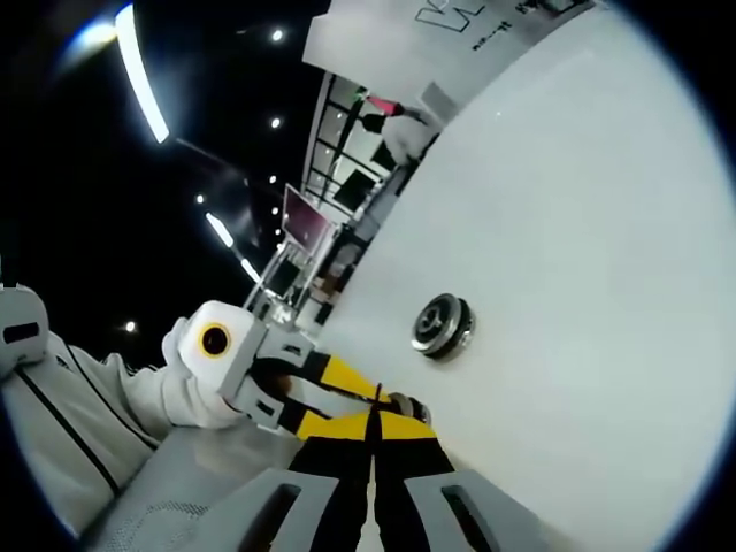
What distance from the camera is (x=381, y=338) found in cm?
25.6

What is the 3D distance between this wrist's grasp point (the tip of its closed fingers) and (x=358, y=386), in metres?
0.018

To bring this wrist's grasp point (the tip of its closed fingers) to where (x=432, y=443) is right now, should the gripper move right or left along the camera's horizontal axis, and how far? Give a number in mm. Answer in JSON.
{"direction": "right", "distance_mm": 18}

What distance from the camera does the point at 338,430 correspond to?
0.080 metres

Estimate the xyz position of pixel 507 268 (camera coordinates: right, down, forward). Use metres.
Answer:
(0.087, -0.016, 0.136)

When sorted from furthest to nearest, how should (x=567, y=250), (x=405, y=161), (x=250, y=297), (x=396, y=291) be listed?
(x=250, y=297) → (x=405, y=161) → (x=396, y=291) → (x=567, y=250)

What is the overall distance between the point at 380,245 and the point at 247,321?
1.451 feet

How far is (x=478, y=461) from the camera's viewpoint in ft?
0.260

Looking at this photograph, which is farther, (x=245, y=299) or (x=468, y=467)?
(x=245, y=299)

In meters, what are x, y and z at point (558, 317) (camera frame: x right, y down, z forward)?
(0.084, 0.011, 0.085)

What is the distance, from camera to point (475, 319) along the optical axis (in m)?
0.141

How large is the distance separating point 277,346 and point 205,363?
0.208 ft

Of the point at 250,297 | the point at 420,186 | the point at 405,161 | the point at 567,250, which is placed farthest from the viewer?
the point at 250,297

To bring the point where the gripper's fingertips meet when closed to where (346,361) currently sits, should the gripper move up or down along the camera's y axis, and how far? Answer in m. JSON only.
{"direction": "down", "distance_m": 0.029}

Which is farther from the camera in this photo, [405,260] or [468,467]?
[405,260]

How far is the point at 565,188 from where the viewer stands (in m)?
0.110

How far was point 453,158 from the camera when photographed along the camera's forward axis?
0.430 m

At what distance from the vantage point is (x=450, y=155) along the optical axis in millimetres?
469

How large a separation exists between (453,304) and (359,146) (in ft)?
14.270

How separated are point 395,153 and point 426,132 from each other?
34.0 centimetres

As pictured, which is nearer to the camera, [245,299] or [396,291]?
[396,291]

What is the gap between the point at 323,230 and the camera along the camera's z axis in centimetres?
83.0

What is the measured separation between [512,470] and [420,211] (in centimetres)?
42.4

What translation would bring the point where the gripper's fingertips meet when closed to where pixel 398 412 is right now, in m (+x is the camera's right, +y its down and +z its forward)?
(0.012, 0.005, 0.000)

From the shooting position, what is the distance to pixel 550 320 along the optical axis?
89mm

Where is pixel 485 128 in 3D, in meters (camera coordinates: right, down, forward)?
(0.216, -0.310, 0.339)

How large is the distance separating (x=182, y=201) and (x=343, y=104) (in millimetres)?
2735
